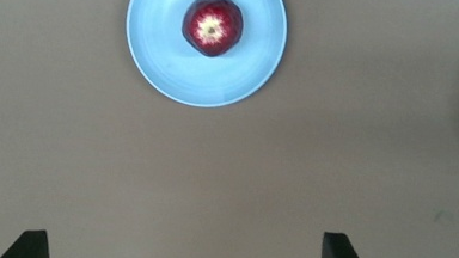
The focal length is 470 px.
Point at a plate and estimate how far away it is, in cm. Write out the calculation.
Pixel: (161, 50)
Opposite edges: (126, 26), (287, 26)
Apparent size = 287 − 126 = 161 px
Actual size ≈ 20.1 cm
Depth = focal length × actual size / apparent size = 470 × 20.1 / 161 = 58.7 cm
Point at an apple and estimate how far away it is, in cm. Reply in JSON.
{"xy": [213, 26], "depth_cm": 51.5}
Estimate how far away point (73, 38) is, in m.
0.611
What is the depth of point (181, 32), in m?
0.600
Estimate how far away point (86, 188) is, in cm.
65.1
